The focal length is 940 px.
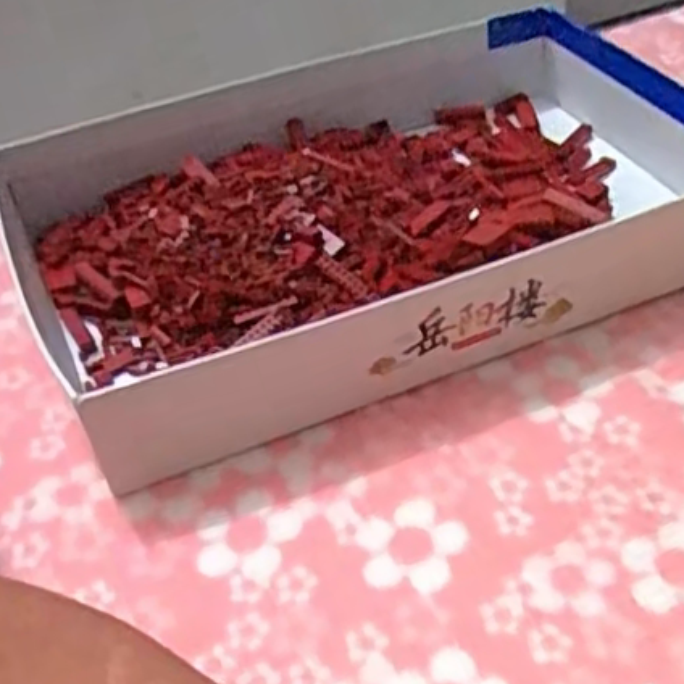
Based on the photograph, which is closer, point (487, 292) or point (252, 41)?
point (487, 292)

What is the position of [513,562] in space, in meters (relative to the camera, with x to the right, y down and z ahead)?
(0.067, 0.086, 0.359)

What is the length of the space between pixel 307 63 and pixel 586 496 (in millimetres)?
318

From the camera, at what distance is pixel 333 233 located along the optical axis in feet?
1.607

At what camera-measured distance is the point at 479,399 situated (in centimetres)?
42.8

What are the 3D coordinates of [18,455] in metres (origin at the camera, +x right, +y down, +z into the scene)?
(-0.145, 0.051, 0.427)

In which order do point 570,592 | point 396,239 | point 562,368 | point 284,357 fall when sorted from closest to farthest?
point 570,592 < point 284,357 < point 562,368 < point 396,239

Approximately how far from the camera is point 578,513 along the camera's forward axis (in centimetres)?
37.5

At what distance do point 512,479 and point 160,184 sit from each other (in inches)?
10.76

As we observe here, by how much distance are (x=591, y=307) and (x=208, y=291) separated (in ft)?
0.615

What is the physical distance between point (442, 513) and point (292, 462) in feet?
0.235

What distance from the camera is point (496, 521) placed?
0.375 m

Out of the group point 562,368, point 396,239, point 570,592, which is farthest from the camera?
point 396,239

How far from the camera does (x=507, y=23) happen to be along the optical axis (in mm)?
612

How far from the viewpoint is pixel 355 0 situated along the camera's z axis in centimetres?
53.3

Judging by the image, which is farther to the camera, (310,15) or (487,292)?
(310,15)

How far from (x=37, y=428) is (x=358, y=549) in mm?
168

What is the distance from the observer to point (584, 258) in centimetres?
42.9

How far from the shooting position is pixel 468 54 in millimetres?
630

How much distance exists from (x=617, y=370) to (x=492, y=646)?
0.162 m

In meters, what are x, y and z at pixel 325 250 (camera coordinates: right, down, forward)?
(-0.008, -0.045, 0.480)

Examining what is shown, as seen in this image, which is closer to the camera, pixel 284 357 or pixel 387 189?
pixel 284 357

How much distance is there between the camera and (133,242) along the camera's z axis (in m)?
0.499
